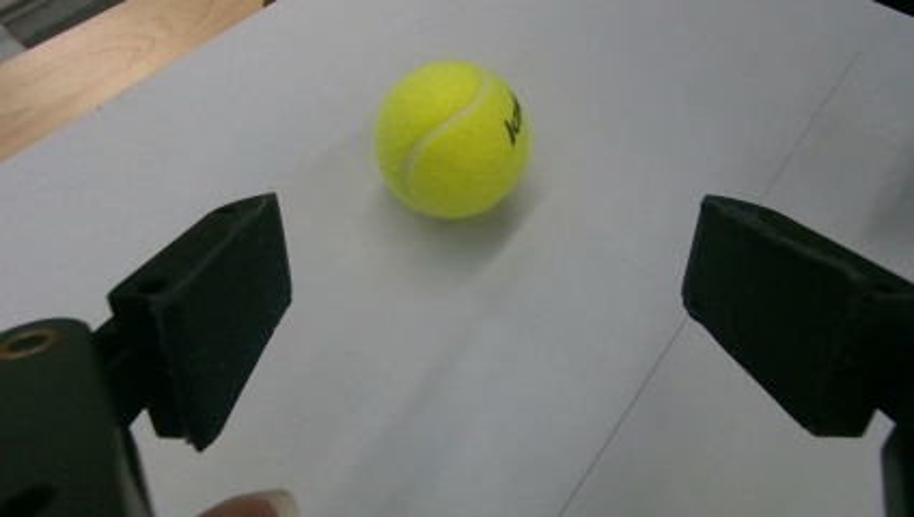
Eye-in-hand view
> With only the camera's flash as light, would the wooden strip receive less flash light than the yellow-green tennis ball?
yes
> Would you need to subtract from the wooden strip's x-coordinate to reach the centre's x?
no
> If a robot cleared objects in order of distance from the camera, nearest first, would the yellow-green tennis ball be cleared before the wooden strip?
yes
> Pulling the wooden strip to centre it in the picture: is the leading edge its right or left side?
right
